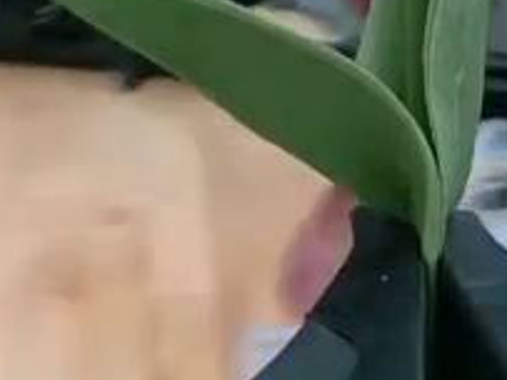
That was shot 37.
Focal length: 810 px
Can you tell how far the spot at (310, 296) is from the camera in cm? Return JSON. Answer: {"result_cm": 60.6}
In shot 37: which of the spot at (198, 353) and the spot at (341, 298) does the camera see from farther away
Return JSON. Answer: {"result": "spot at (198, 353)"}
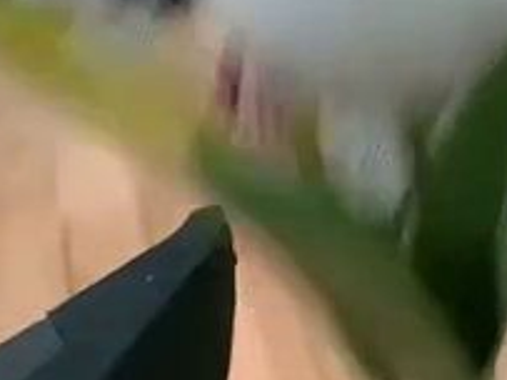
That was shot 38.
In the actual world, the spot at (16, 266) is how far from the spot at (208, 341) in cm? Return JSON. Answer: {"result_cm": 44.0}
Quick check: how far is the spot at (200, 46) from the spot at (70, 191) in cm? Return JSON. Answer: {"result_cm": 23.5}
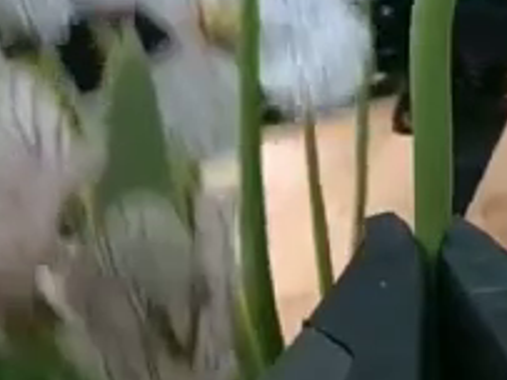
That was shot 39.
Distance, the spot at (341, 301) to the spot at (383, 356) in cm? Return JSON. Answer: {"result_cm": 1.2}
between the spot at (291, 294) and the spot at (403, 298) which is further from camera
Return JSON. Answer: {"result": "spot at (291, 294)"}
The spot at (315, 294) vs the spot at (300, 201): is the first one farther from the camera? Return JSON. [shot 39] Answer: {"result": false}
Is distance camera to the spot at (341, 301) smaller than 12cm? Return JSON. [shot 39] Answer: {"result": true}
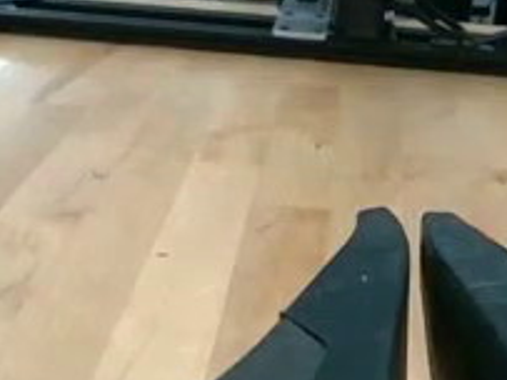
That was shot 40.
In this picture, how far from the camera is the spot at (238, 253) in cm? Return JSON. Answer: {"result_cm": 45.2}
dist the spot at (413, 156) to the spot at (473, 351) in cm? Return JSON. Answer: {"result_cm": 50.3}
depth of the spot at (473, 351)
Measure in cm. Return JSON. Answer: {"result_cm": 8.3}
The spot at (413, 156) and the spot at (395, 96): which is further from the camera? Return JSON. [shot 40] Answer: {"result": "spot at (395, 96)"}
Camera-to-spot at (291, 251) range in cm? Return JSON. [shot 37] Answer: {"result_cm": 69.3}
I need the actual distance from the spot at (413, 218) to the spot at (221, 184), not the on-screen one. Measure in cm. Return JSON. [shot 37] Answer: {"result_cm": 65.0}
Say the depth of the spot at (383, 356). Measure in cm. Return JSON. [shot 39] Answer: {"result_cm": 6.8}
